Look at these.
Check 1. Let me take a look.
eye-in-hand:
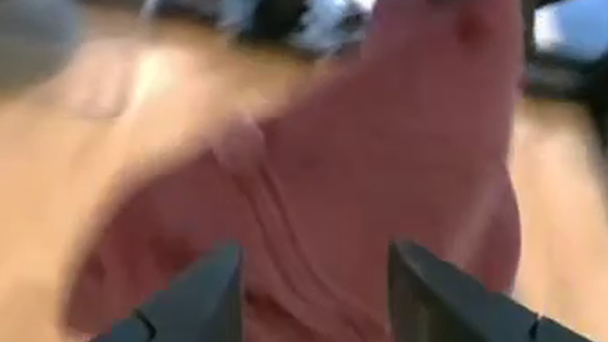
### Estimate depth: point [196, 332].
Point [196, 332] sits about 6.8 centimetres away.

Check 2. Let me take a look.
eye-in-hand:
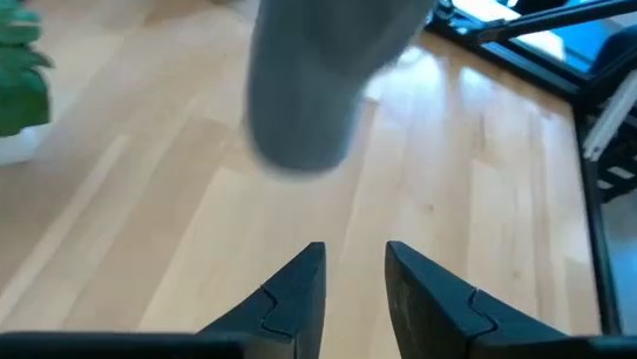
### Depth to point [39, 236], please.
Its depth is about 29.4 centimetres.

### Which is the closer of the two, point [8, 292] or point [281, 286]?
The nearer one is point [281, 286].

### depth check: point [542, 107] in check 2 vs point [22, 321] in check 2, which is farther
Point [542, 107] in check 2 lies farther out.

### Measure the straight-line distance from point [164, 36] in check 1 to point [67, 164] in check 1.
Best guess: 19.0 centimetres.

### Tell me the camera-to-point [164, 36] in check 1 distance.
59.7 centimetres from the camera.

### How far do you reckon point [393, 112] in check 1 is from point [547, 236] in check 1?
Around 43.4 centimetres, point to point.

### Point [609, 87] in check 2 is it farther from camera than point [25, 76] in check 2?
yes

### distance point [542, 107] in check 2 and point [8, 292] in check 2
The distance is about 71.4 centimetres.

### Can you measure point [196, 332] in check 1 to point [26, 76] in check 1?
Approximately 50.5 centimetres.

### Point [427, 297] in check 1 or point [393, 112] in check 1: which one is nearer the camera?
It looks like point [427, 297] in check 1 is nearer.

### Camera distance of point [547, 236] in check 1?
56.1 centimetres, roughly.

